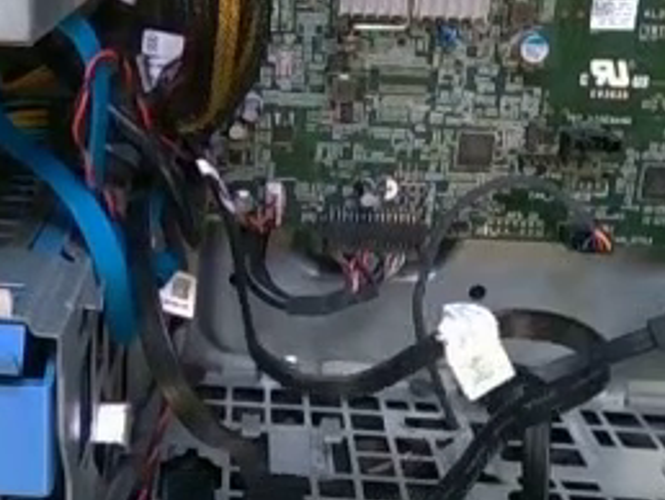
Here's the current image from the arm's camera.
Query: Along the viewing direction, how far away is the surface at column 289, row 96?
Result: 31.9 cm
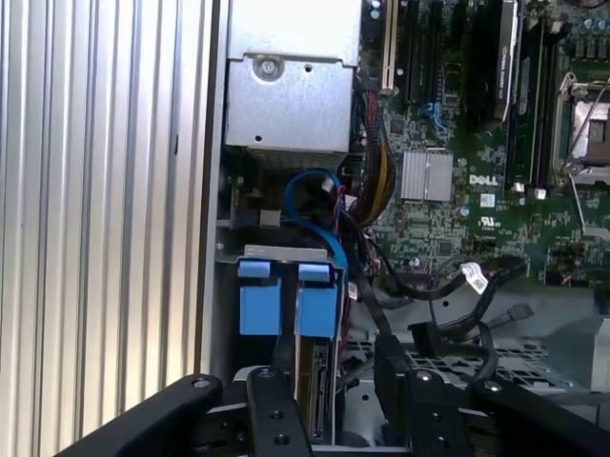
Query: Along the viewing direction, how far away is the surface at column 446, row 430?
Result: 8.4 cm
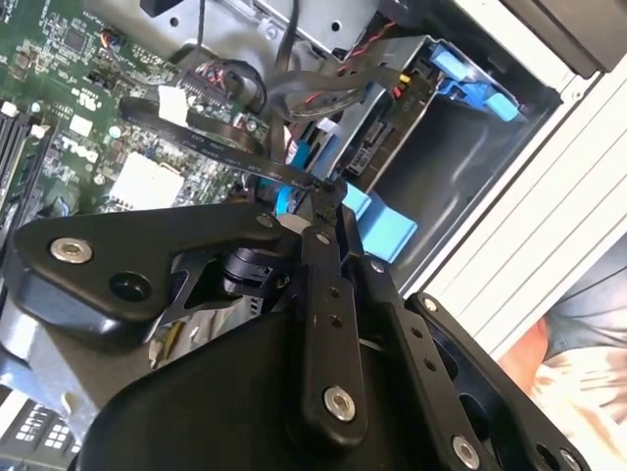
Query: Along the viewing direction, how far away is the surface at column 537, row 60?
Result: 16.1 cm
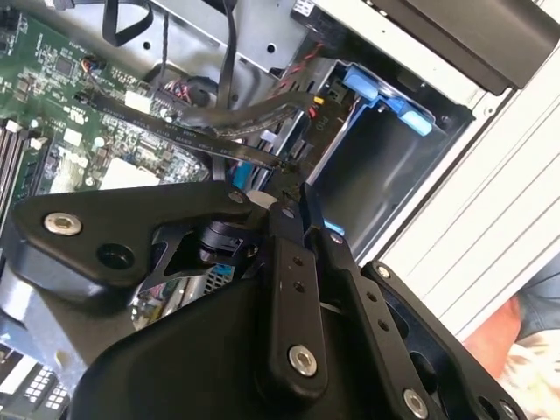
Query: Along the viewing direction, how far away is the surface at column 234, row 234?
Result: 10.8 cm
